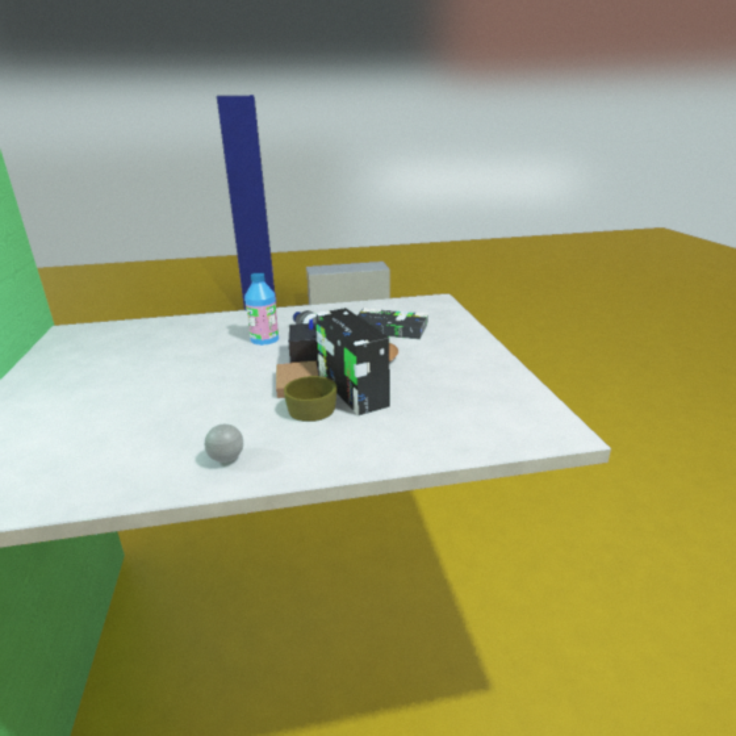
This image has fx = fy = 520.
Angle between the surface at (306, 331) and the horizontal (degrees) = 3
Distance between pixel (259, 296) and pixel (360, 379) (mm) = 406
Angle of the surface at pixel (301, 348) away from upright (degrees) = 0
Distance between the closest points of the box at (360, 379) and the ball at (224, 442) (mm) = 210
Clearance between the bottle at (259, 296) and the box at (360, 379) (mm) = 218
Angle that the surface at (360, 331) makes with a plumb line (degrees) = 90
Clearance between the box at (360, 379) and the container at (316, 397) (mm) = 17
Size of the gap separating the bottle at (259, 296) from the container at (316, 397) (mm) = 285
